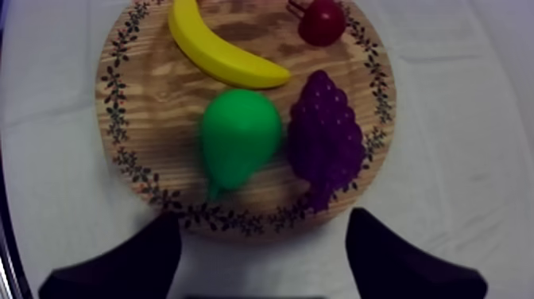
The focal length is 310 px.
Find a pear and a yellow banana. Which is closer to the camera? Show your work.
Pear: at (241, 122), depth ≈ 22.6 cm
Yellow banana: at (237, 67), depth ≈ 25.2 cm
Compare the depths: 22.6 < 25.2
Answer: pear
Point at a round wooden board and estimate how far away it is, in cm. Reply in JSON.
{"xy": [156, 91], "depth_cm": 26.3}
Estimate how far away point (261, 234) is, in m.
0.257
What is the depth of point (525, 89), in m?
0.379
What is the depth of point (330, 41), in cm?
30.1
